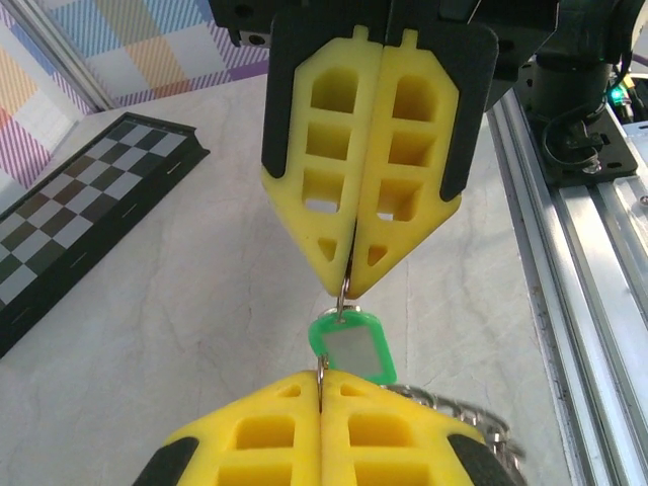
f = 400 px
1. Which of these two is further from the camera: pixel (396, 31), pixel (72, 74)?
Pixel (72, 74).
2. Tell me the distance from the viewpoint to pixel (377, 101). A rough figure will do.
Approximately 93 mm.
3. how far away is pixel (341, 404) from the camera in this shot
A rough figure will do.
Approximately 74 mm.
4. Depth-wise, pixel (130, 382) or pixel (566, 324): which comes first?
Pixel (566, 324).
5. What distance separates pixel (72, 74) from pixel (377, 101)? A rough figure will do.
Approximately 878 mm.
